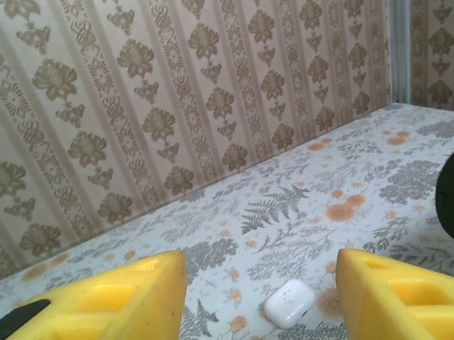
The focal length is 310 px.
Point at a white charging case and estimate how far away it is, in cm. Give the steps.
Pixel: (285, 308)
Endpoints: (271, 320), (306, 285)
Span in pixels = sqrt((306 - 271)^2 + (320 - 285)^2) = 49 px
Real span ≈ 5.6 cm
Depth = focal length * real span / span in pixels = 310 * 5.6 / 49 = 35.4 cm
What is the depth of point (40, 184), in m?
0.563
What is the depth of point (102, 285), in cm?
6.8
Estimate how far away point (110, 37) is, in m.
0.557
